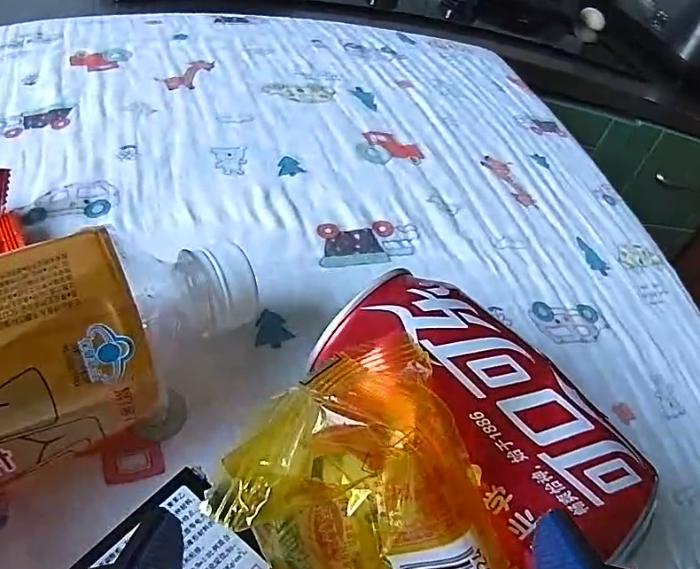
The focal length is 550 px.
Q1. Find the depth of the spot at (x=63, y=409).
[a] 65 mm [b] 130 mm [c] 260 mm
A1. b

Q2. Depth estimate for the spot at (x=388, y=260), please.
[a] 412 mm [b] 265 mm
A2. b

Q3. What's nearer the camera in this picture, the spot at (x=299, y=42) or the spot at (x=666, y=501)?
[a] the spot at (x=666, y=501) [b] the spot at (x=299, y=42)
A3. a

